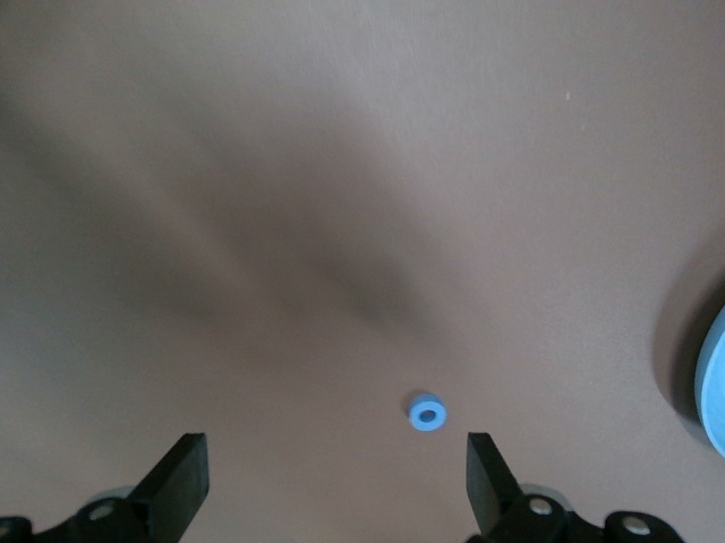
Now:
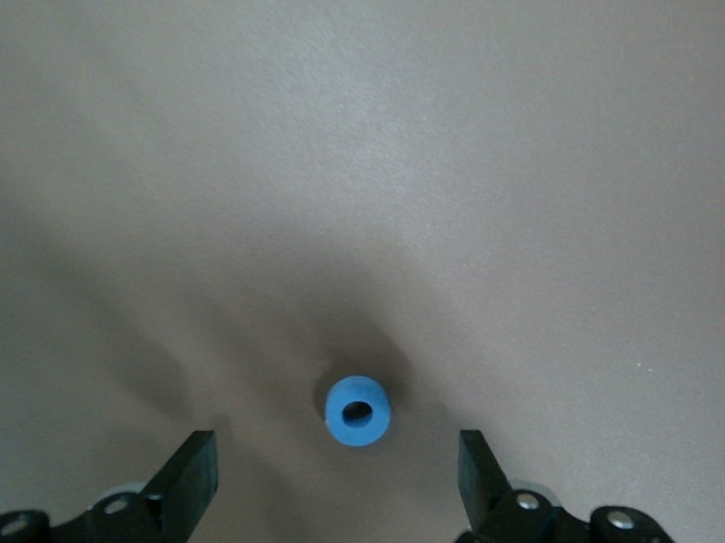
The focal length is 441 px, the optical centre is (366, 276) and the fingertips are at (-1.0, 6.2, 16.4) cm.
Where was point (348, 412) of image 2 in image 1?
[422, 416]
